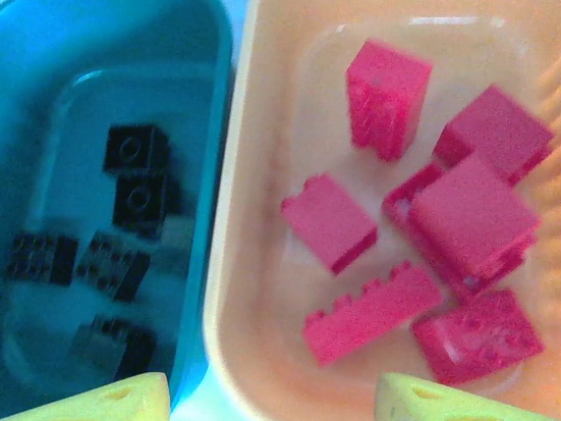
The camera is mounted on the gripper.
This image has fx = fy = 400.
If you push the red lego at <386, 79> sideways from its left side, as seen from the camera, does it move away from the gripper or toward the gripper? Away from the gripper
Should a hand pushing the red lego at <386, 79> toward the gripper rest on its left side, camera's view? No
